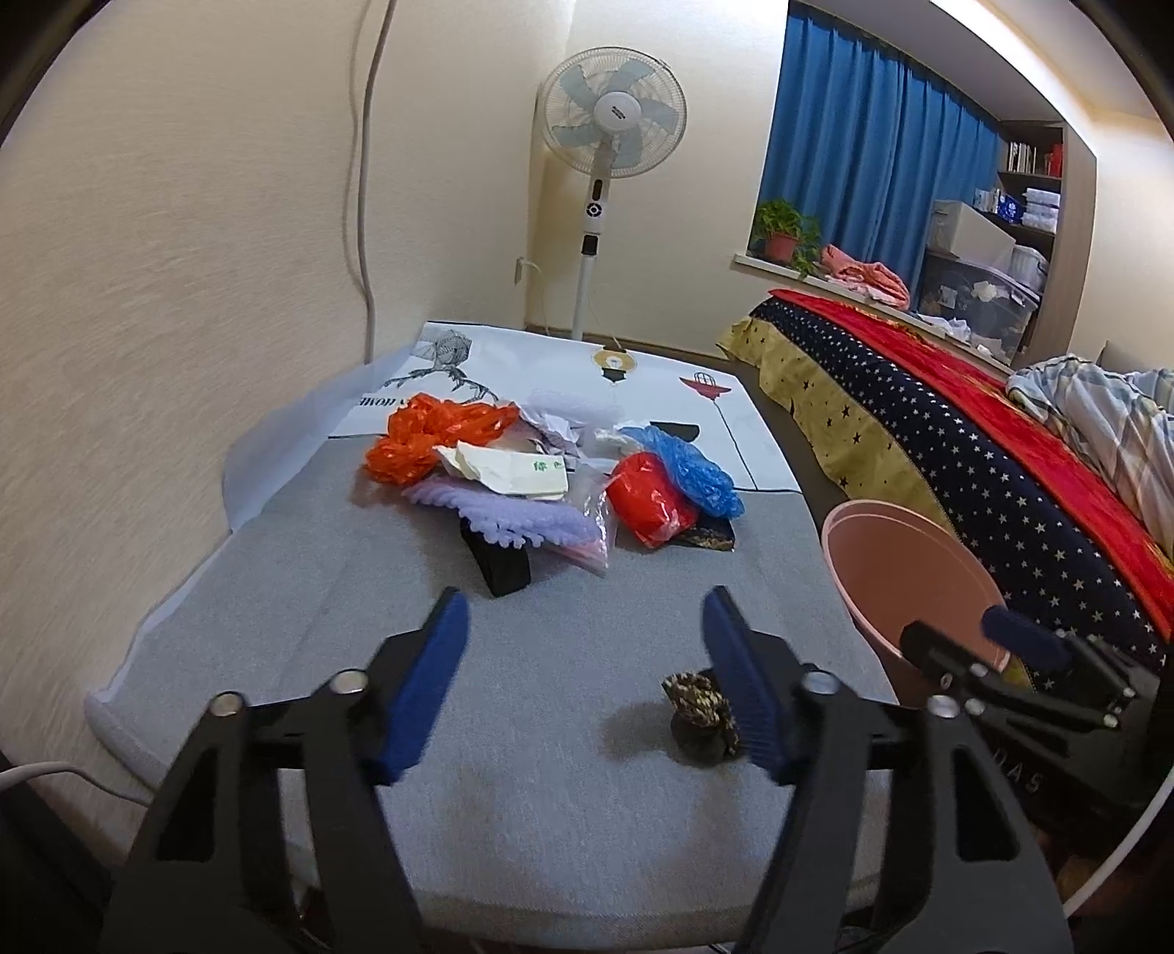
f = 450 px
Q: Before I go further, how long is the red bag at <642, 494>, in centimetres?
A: 7.1
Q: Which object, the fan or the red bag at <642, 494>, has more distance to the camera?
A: fan
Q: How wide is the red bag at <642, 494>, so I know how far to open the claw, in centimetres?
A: 4.8
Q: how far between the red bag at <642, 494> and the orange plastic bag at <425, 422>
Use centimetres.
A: 18.4
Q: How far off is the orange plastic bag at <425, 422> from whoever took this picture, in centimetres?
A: 35.4
